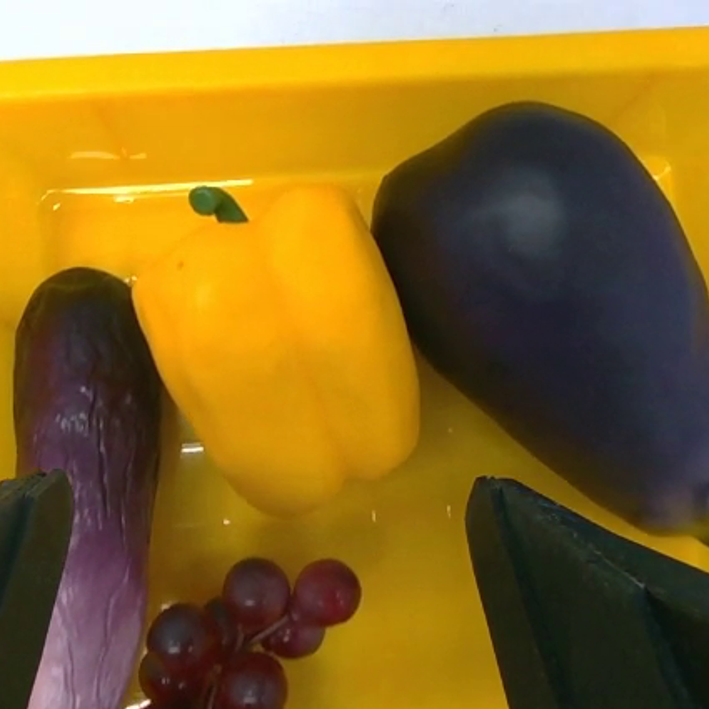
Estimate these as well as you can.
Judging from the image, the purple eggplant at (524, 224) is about 124 mm long.
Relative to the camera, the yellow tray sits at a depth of 212 mm.
